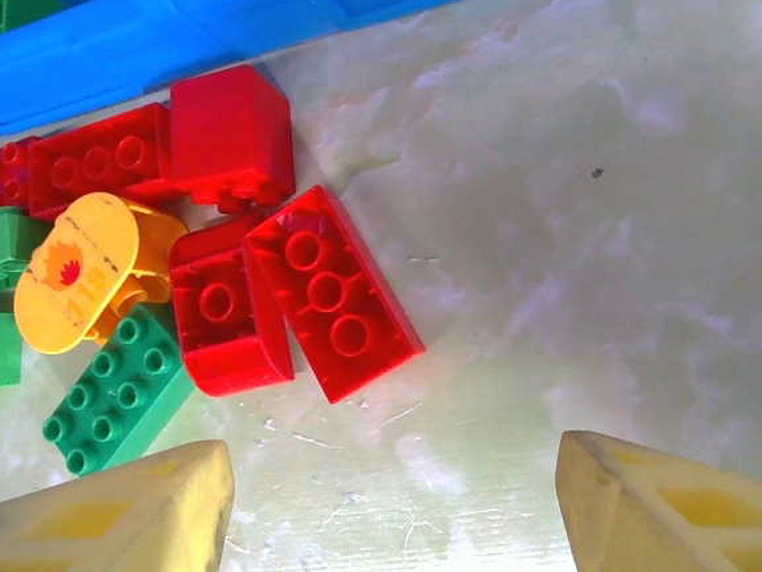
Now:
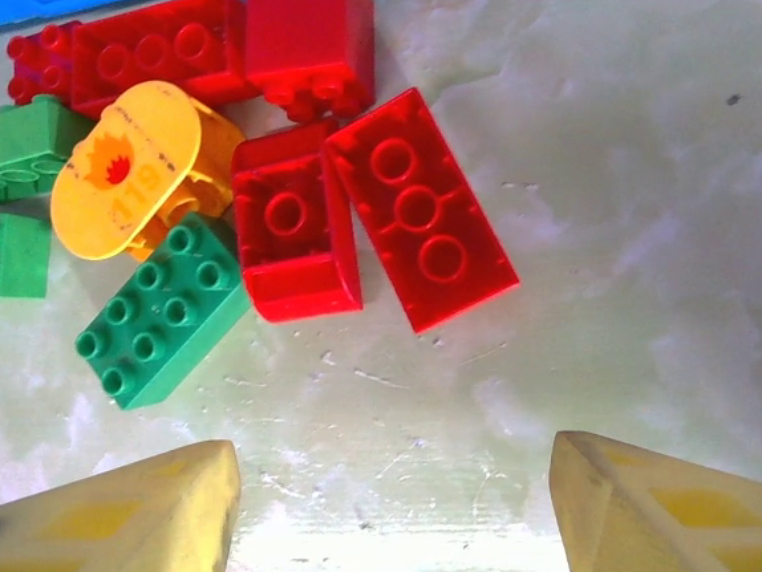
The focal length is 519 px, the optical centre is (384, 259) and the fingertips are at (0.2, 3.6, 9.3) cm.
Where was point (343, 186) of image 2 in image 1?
[262, 275]
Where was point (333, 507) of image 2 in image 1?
[282, 562]
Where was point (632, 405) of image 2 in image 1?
[532, 451]
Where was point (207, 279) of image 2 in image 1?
[153, 364]
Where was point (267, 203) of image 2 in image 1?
[201, 293]
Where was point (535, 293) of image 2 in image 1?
[444, 355]
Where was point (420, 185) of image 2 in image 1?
[327, 271]
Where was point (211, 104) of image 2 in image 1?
[152, 204]
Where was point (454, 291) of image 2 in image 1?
[363, 363]
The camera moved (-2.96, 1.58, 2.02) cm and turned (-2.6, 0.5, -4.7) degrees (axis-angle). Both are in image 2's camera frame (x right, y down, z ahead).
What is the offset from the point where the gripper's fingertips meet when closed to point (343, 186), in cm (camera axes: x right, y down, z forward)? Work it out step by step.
Match in image 1: (262, 275)
Lens distortion: small
Corrected for the turn = (262, 275) rotated by (2.6, -0.5, 4.7) degrees = (257, 241)
Disparity in x = 257 - 343 = -86 px
Pixels from centre = 257 - 384 = -127 px
Depth = (focal length × move right - pixels from centre × move ahead) / disparity = (519 × (-2.96) - (-127) × 2.02) / (-86) = (-1536.24 - (-256.54)) / (-86) = -1279.7 / (-86) = 14.9 cm
Right of the camera = (x - centre x) × depth / focal length = (343 - 384) × 14.9 / 519 = -1.2 cm
Down from the camera = (y - centre y) × depth / focal length = (186 - 259) × 14.9 / 519 = -2.1 cm
From the fingertips = (right, down, depth) - fingertips = (-1.2, -2.1, 14.9) - (0.2, 3.6, 9.3) = (-1.4, -5.7, 5.6) cm
Between the fingers? no
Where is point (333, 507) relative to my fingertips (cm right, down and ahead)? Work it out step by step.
Match in image 1: (282, 562)
Lens distortion: small
Corrected for the turn = (282, 562) rotated by (2.6, -0.5, 4.7) degrees = (257, 523)
Disparity in x = 257 - 333 = -76 px
Pixels from centre = 257 - 384 = -127 px
Depth = (focal length × move right - pixels from centre × move ahead) / disparity = (519 × (-2.96) - (-127) × 2.02) / (-76) = (-1536.24 - (-256.54)) / (-76) = -1279.7 / (-76) = 16.8 cm
Right of the camera = (x - centre x) × depth / focal length = (333 - 384) × 16.8 / 519 = -1.7 cm
Down from the camera = (y - centre y) × depth / focal length = (507 - 259) × 16.8 / 519 = 8.0 cm
From the fingertips = (right, down, depth) - fingertips = (-1.7, 8.0, 16.8) - (0.2, 3.6, 9.3) = (-1.9, 4.4, 7.5) cm
Between the fingers? no
